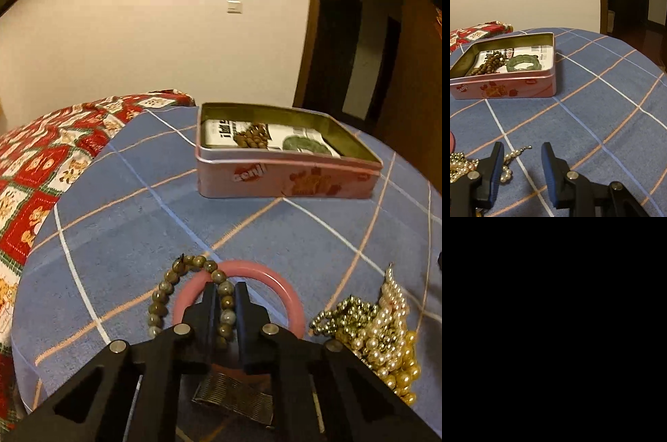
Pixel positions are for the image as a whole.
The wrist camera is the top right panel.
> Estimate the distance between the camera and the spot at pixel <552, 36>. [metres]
0.288
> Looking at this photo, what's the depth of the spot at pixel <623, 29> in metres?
2.113
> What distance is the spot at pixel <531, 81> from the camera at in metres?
0.211
